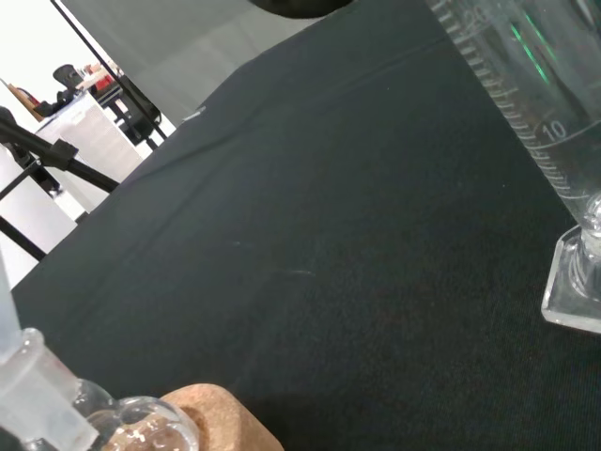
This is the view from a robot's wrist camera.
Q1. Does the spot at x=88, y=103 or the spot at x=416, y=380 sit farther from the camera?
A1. The spot at x=88, y=103.

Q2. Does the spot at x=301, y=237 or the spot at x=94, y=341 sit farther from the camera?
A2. The spot at x=94, y=341.

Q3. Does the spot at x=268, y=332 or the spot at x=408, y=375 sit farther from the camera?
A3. The spot at x=268, y=332.

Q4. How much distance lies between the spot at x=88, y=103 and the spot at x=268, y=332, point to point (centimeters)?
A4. About 264.0 cm.

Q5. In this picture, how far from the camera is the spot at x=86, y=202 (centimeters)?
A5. About 269.6 cm.

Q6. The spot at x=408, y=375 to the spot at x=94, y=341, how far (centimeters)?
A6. About 26.6 cm.

